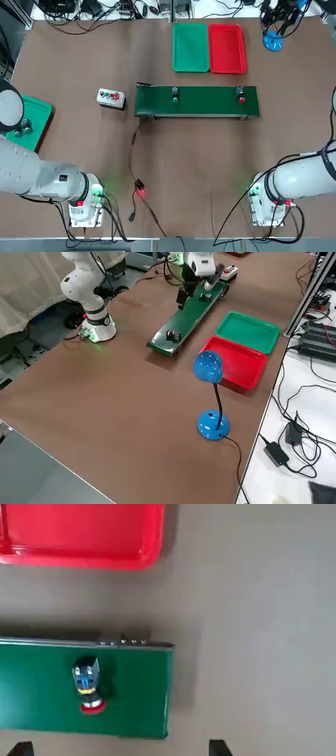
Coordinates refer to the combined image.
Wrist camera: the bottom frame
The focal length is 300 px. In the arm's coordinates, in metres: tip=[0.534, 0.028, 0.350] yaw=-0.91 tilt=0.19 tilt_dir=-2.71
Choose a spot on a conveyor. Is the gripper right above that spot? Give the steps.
Conveyor: at (32, 711)
Going straight down, the gripper lands at: (144, 609)
Offset right in the image ≈ -0.181 m
Offset up in the image ≈ -0.154 m
Image right, in the arm's axes = (cos(yaw), sin(yaw)) = (cos(-0.91), sin(-0.91)) = (0.614, -0.790)
Image up, in the arm's axes = (-sin(yaw), cos(yaw)) = (0.790, 0.614)
Move = offset right × image right + offset up × image up = -0.181 × (0.614, -0.790) + (-0.154) × (0.790, 0.614) = (-0.233, 0.048) m
Goal = tip + move = (0.534, 0.028) + (-0.233, 0.048) = (0.301, 0.076) m
Length of the move = √((-0.233)² + 0.048²) = 0.238 m
Lined up (within 0.02 m)? 0.238 ≥ 0.02, so no
